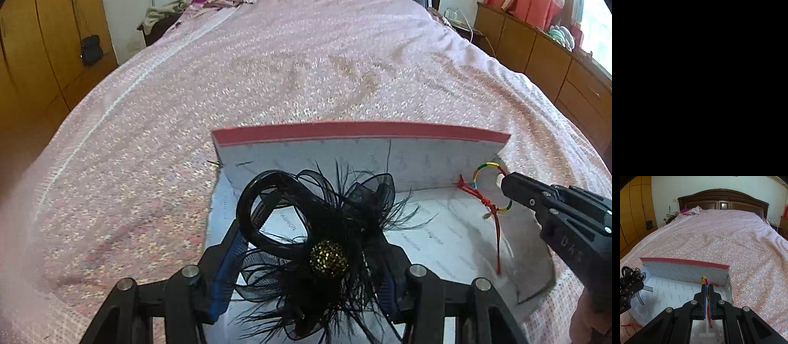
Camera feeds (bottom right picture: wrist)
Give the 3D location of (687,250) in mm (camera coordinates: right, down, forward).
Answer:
(-77, -45, 363)

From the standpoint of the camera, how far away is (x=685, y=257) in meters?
0.318

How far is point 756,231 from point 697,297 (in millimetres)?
696

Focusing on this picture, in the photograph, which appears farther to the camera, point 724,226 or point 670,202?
point 670,202

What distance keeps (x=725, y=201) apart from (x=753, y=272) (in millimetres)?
1691

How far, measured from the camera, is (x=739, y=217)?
96.2 centimetres

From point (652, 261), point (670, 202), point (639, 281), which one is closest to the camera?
point (639, 281)

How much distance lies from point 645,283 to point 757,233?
714mm

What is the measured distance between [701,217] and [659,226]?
67.94 inches

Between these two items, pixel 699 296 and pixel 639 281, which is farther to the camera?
pixel 639 281

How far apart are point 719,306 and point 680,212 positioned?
65.11 inches

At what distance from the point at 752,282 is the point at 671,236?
0.573 metres

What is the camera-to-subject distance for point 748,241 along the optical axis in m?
0.407

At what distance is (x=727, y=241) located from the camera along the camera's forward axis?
0.393 metres

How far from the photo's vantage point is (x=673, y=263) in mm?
187

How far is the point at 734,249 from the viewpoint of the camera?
13.43 inches

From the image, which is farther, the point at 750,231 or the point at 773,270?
the point at 750,231

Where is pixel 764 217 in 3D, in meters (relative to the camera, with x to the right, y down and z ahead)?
(1.361, -1.000, 1.251)

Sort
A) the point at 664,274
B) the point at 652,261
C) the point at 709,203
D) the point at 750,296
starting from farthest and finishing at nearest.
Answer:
the point at 709,203 > the point at 664,274 > the point at 652,261 > the point at 750,296

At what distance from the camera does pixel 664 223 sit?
195.5cm

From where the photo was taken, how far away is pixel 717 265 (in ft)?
0.513

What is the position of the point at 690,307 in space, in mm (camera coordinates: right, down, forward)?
(-13, 42, 62)

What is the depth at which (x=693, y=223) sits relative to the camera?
0.774 metres
